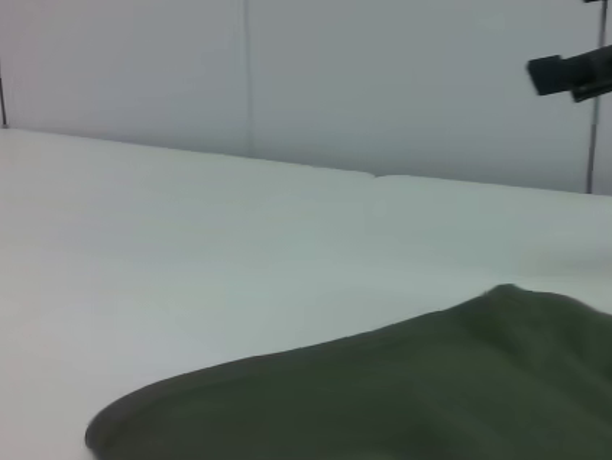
| the shirt at column 488, row 456 distance to camera | 13.7 inches |
| the spot at pixel column 384, row 223 distance to camera | 28.6 inches |
| the spot at pixel column 342, row 201 distance to camera | 31.6 inches |
| the spot at pixel column 609, row 350 distance to camera | 16.7 inches |
| the spot at pixel column 426, row 145 distance to camera | 37.0 inches |
| the spot at pixel column 560, row 96 distance to camera | 33.8 inches |
